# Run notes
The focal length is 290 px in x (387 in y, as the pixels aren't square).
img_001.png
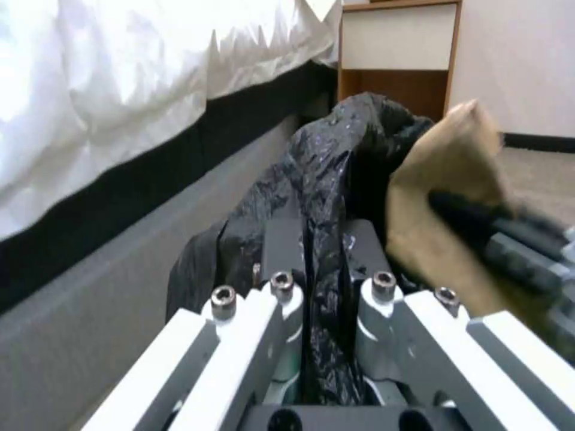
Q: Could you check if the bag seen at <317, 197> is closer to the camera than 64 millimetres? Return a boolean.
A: false
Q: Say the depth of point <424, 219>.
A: about 156 millimetres
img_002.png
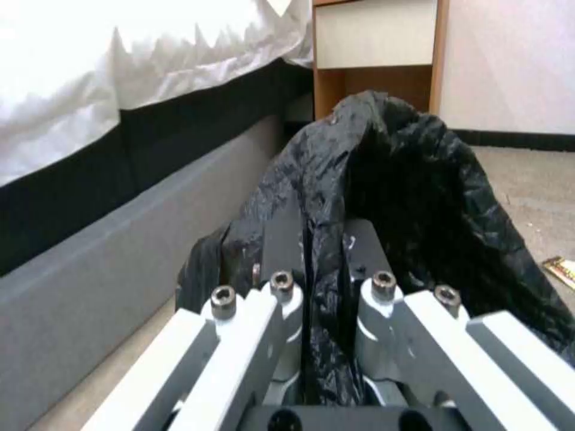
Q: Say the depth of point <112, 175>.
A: about 527 millimetres
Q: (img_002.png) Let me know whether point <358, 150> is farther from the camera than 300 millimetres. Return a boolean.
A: false
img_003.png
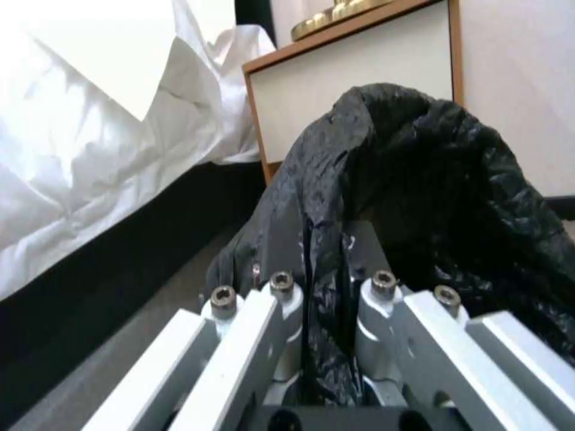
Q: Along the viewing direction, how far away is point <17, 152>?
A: about 327 millimetres
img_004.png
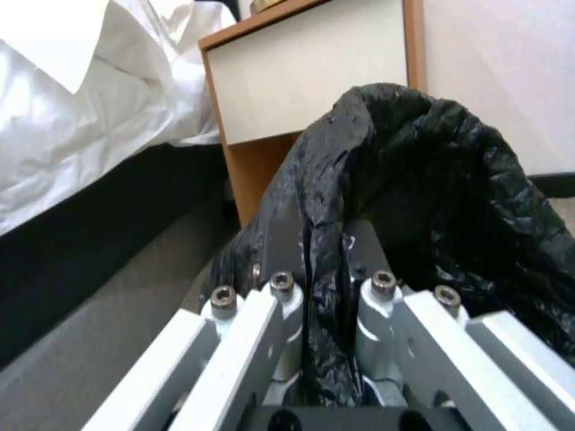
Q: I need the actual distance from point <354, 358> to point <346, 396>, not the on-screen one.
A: about 9 millimetres
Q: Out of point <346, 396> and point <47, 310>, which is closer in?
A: point <346, 396>
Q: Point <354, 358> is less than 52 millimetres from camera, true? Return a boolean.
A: false
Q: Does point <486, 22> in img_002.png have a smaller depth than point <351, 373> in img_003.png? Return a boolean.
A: false
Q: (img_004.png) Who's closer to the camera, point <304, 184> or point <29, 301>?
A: point <304, 184>
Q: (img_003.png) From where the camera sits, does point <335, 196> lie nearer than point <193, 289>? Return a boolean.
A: true
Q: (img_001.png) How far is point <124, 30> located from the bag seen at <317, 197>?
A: about 406 millimetres
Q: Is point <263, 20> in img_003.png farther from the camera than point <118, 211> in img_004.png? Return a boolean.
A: true
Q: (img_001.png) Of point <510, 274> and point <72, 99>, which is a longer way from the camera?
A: point <72, 99>
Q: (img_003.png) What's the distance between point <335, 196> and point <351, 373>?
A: about 46 millimetres
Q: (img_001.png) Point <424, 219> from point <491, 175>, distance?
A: about 34 millimetres
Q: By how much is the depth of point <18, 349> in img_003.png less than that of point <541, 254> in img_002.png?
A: 292 millimetres
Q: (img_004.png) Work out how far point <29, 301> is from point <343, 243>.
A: about 482 millimetres
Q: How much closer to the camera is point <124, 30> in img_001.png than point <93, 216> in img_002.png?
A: 107 millimetres
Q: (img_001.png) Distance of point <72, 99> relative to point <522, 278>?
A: about 458 millimetres
